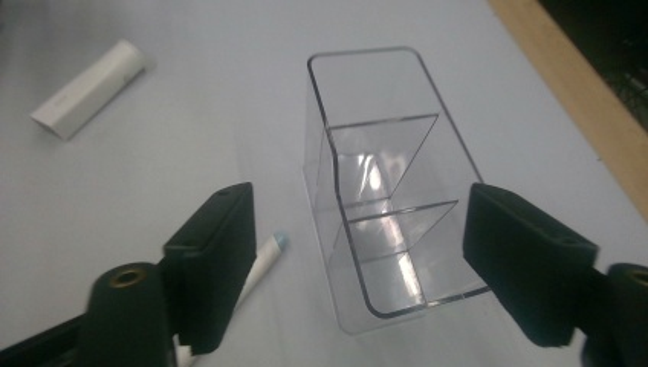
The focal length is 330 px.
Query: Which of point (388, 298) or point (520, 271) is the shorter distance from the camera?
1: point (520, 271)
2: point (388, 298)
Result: 1
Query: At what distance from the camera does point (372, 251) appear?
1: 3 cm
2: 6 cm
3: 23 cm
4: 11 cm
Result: 3
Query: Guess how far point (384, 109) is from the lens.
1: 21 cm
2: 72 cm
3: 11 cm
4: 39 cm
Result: 1
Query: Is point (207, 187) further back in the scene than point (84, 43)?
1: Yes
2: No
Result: 2
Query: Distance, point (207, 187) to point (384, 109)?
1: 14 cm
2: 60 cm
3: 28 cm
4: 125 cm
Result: 1
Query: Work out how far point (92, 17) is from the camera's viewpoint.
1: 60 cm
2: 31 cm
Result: 2
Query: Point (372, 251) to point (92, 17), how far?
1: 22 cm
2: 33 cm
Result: 2
